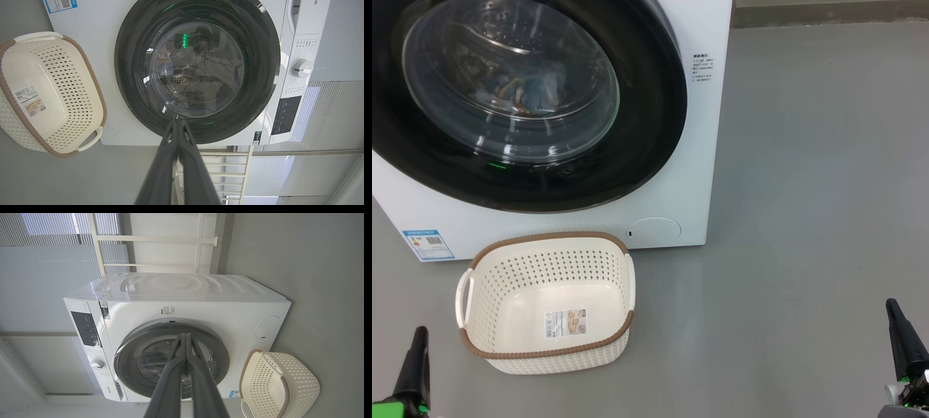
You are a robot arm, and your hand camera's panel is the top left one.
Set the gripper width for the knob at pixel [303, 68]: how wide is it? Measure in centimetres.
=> 4.9 centimetres.
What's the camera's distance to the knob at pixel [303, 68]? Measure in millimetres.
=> 367 millimetres.
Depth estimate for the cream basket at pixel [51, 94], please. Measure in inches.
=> 16.9 inches.
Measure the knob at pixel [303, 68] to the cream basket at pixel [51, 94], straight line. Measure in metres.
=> 0.753 metres.
